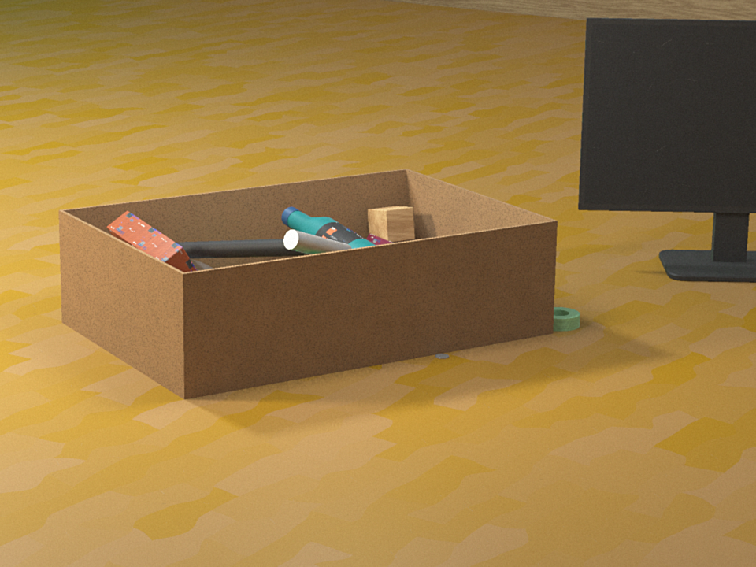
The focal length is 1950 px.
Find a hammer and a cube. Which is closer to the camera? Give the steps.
Hammer: pixel (264, 247), depth ~ 275.3 cm
Cube: pixel (391, 223), depth ~ 304.5 cm
Comparison: 275.3 < 304.5
Answer: hammer
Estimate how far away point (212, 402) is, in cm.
253.5
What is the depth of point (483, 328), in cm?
278.3
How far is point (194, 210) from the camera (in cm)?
294.0
